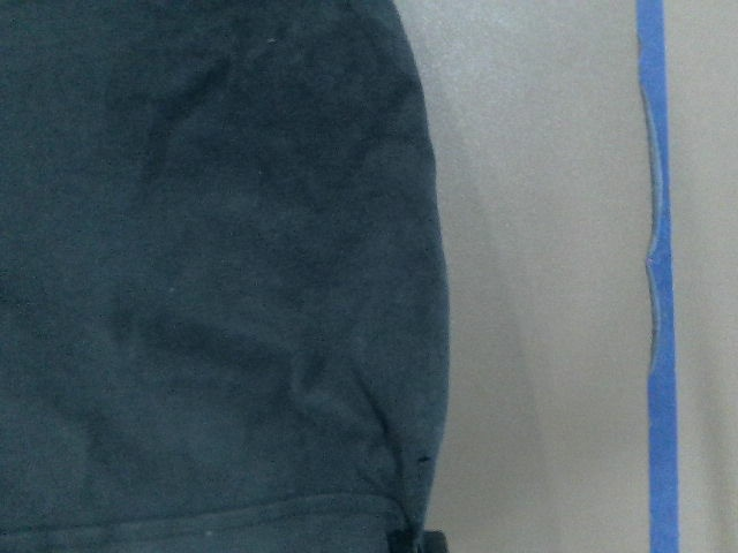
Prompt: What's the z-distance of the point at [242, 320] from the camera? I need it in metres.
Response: From where the picture was taken, the point at [242, 320] is about 0.18 metres away.

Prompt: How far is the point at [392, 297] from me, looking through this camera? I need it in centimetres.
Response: The point at [392, 297] is at a depth of 18 centimetres.

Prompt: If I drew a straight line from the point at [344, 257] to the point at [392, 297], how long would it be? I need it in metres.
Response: The Euclidean distance from the point at [344, 257] to the point at [392, 297] measures 0.02 metres.

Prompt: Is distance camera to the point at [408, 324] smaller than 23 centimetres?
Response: Yes

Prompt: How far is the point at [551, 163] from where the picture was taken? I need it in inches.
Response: The range from the camera to the point at [551, 163] is 7 inches.

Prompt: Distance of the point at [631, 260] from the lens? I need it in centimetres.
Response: From the viewpoint of this photo, the point at [631, 260] is 19 centimetres away.

